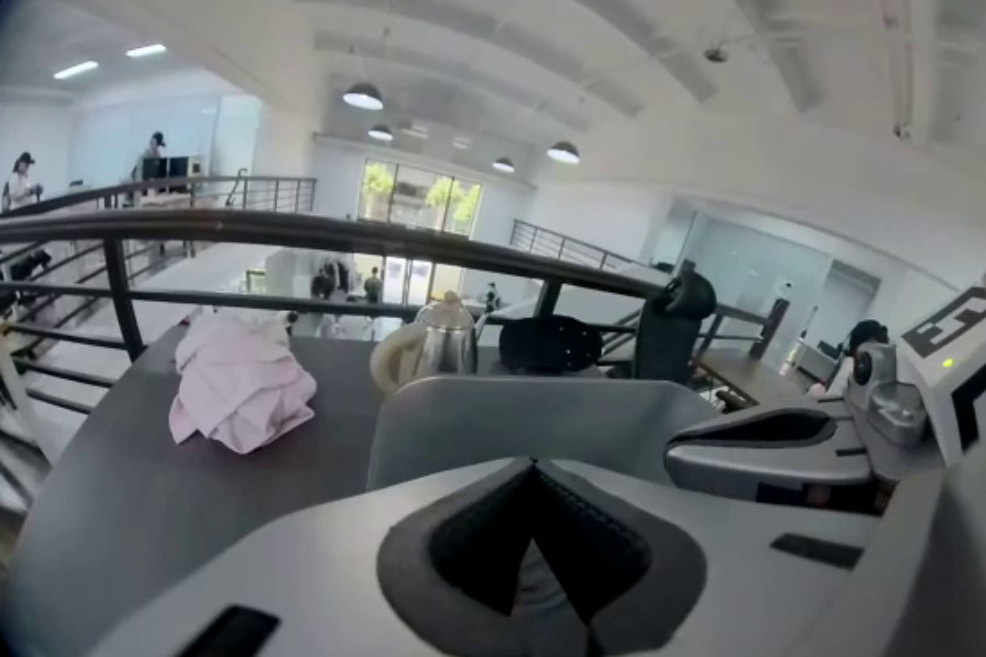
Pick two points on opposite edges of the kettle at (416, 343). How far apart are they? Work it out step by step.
Actual span ≈ 17.3 cm
Edges: (372, 354), (475, 329)
Span in the image = √((475 - 372)² + (354 - 329)²) = 106 px
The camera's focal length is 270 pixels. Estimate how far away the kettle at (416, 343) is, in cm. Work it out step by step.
Distance = focal length · actual span / span in the image = 270 · 17.3 / 106 = 44.1 cm
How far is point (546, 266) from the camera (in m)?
0.853
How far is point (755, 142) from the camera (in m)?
2.508
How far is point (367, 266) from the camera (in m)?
6.671
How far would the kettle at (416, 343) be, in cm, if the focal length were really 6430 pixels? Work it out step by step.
Distance = focal length · actual span / span in the image = 6430 · 17.3 / 106 = 1049.4 cm
